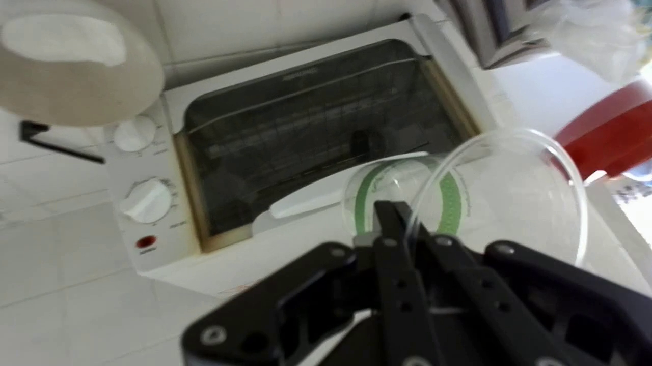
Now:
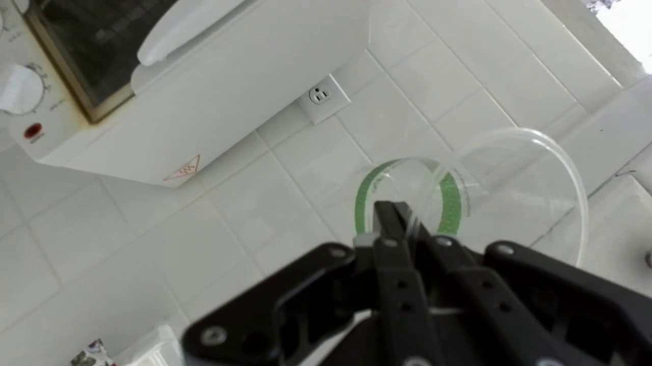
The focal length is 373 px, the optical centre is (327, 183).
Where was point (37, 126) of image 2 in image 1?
[152, 239]
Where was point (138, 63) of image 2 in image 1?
[266, 211]
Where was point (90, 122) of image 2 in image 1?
[203, 250]
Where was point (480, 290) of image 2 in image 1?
on the gripper
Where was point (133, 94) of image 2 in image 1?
[251, 237]
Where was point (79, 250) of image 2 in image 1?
[101, 337]
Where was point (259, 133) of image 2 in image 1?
hidden
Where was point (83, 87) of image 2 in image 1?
[205, 214]
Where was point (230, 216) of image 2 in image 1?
hidden
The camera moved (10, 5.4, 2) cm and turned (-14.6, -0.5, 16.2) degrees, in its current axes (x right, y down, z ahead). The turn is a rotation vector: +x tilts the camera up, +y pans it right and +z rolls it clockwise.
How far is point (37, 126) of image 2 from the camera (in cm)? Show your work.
Same point in image 1: (152, 239)
Lens distortion: small
Corrected for the turn = (152, 239) rotated by (14.6, 0.5, -16.2) degrees = (168, 190)
Shift in x = 168 - 37 = 131 px
Pixels from centre = 168 - 327 = -159 px
Depth = (focal length * move right - pixels from centre * move ahead) / shift = (373 * 10 - (-159) * 2) / 131 = (3730 - (-318)) / 131 = 4048 / 131 = 30.9 cm
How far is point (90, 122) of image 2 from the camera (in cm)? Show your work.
Same point in image 1: (203, 250)
Lens distortion: small
Corrected for the turn = (203, 250) rotated by (14.6, 0.5, -16.2) degrees = (219, 186)
Shift in x = 219 - 90 = 129 px
Pixels from centre = 219 - 327 = -108 px
Depth = (focal length * move right - pixels from centre * move ahead) / shift = (373 * 10 - (-108) * 2) / 129 = (3730 - (-216)) / 129 = 3946 / 129 = 30.6 cm
